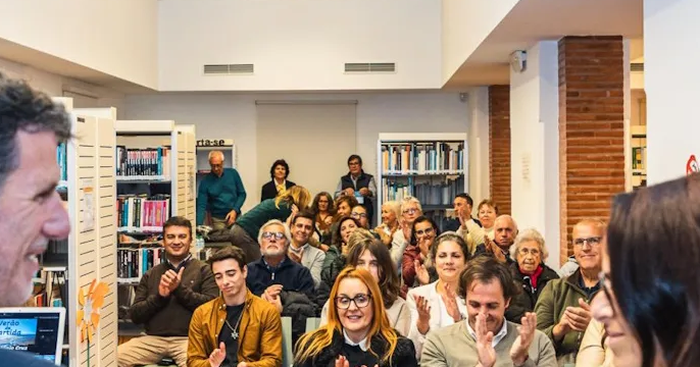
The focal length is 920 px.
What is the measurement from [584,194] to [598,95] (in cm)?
84

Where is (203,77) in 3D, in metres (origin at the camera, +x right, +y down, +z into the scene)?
(-2.03, -1.46, 12.72)

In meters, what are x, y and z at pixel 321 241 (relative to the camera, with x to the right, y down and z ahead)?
(-0.27, 0.55, 8.76)

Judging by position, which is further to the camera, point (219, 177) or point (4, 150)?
point (219, 177)

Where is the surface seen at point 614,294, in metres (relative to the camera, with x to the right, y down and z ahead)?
(0.34, 0.14, 1.19)

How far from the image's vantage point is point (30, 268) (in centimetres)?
100

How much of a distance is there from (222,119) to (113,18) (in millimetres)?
3450

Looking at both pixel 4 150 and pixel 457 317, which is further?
pixel 457 317

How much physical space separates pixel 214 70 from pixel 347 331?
9.04 metres

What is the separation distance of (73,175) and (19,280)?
13.9 feet

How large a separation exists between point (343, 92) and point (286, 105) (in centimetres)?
97

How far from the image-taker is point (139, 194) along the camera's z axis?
7.78 m

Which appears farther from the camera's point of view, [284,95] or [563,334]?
[284,95]

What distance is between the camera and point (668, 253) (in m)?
1.14

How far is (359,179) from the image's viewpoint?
42.3ft

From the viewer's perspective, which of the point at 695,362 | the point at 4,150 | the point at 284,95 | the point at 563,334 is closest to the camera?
the point at 4,150

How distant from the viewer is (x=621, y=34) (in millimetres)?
7683

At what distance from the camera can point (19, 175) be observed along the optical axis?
0.95m

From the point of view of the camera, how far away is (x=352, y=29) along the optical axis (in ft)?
41.9

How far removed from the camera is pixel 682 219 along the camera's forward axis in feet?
3.77

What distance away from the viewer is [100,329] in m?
5.54

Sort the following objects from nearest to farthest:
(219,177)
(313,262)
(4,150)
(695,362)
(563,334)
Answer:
(4,150)
(695,362)
(563,334)
(313,262)
(219,177)

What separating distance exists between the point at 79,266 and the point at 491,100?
8.55 metres
